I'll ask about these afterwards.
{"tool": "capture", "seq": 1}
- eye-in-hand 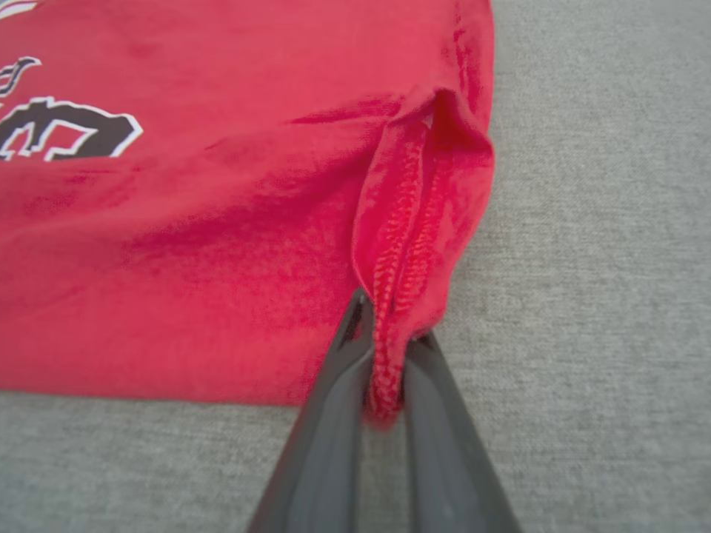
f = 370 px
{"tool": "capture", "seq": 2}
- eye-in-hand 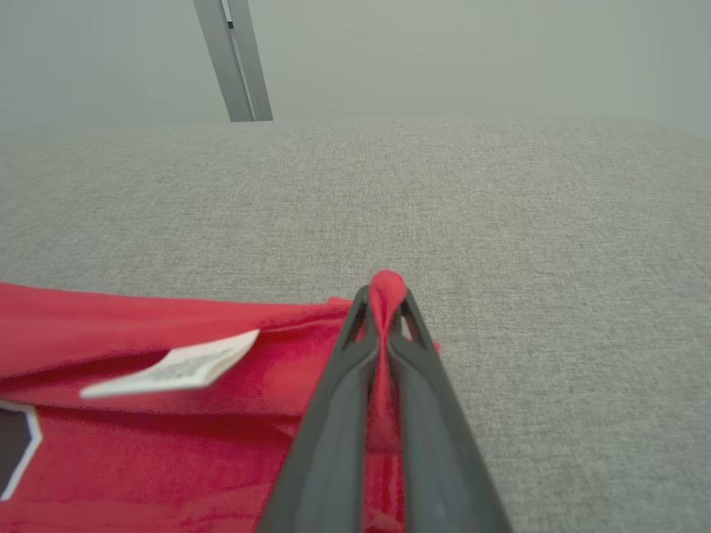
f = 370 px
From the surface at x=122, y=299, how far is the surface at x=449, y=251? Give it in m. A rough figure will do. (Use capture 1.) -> Best guess: 0.09 metres.
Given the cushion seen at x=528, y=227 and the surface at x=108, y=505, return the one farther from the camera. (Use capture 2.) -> The cushion seen at x=528, y=227 is farther.
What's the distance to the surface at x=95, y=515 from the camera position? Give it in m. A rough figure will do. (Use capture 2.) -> 0.11 metres or so.
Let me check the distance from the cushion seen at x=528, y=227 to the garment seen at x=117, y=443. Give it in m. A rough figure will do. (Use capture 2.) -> I'd say 0.21 metres.
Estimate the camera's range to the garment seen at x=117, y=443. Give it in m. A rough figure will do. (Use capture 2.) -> I'd estimate 0.12 metres.
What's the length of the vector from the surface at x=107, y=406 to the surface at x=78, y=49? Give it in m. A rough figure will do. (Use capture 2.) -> 0.70 metres or so.
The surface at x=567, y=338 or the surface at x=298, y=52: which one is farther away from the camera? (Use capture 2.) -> I think the surface at x=298, y=52.
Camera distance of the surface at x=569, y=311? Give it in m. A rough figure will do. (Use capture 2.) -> 0.16 metres or so.
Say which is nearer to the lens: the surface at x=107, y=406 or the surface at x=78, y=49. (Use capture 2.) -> The surface at x=107, y=406 is closer to the camera.
